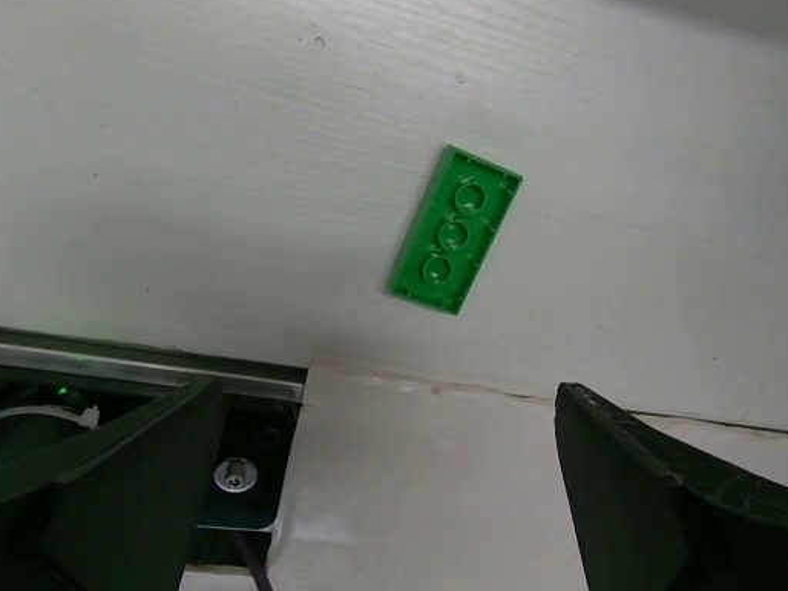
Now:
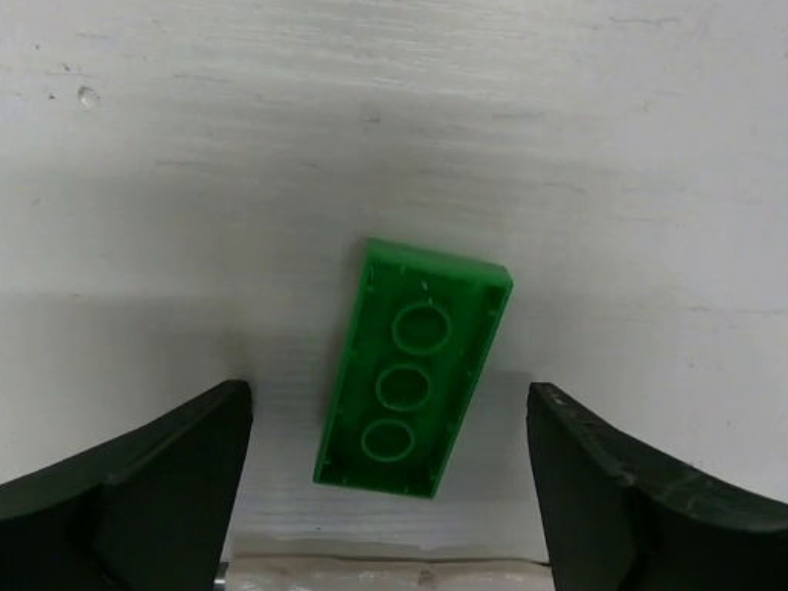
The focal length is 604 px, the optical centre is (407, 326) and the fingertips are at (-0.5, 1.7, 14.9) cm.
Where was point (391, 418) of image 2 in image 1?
[443, 254]
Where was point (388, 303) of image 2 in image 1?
[456, 179]
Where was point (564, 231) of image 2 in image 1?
[547, 160]
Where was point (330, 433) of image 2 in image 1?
[407, 258]
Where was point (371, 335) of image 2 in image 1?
[443, 198]
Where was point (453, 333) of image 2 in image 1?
[487, 204]
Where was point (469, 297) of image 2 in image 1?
[499, 182]
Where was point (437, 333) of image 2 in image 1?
[478, 203]
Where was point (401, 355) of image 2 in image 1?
[456, 213]
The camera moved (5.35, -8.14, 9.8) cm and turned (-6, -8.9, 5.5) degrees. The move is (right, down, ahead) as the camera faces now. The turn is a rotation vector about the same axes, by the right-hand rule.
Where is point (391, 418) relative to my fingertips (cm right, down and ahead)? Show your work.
Match in image 1: (443, 254)
Lens distortion: small
Without the rotation = (443, 254) rotated by (6, 8.9, -5.5) degrees = (530, 179)
Parallax in y = 179 - 418 = -239 px
Pixels from centre = 179 - 326 = -147 px
Depth = (focal length * move down - pixels from centre * move ahead) / parallax = (604 * (-8.14) - (-147) * 9.8) / (-239) = (-4916.56 - (-1440.6)) / (-239) = -3475.96 / (-239) = 14.5 cm
Right of the camera = (x - centre x) * depth / focal length = (391 - 407) * 14.5 / 604 = -0.4 cm
Down from the camera = (y - centre y) * depth / focal length = (418 - 326) * 14.5 / 604 = 2.2 cm
From the fingertips = (right, down, depth) - fingertips = (-0.4, 2.2, 14.5) - (-0.5, 1.7, 14.9) = (0.1, 0.5, -0.4) cm
Between the fingers? yes
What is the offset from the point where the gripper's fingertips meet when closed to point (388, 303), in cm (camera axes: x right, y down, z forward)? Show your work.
Match in image 1: (456, 179)
Lens distortion: small
Without the rotation = (456, 179) rotated by (6, 8.9, -5.5) degrees = (537, 97)
Parallax in y = 97 - 303 = -206 px
Pixels from centre = 97 - 326 = -229 px
Depth = (focal length * move down - pixels from centre * move ahead) / parallax = (604 * (-8.14) - (-229) * 9.8) / (-206) = (-4916.56 - (-2244.2)) / (-206) = -2672.36 / (-206) = 13.0 cm
Right of the camera = (x - centre x) * depth / focal length = (388 - 407) * 13.0 / 604 = -0.4 cm
Down from the camera = (y - centre y) * depth / focal length = (303 - 326) * 13.0 / 604 = -0.5 cm
From the fingertips = (right, down, depth) - fingertips = (-0.4, -0.5, 13.0) - (-0.5, 1.7, 14.9) = (0.1, -2.2, -1.9) cm
Between the fingers? no
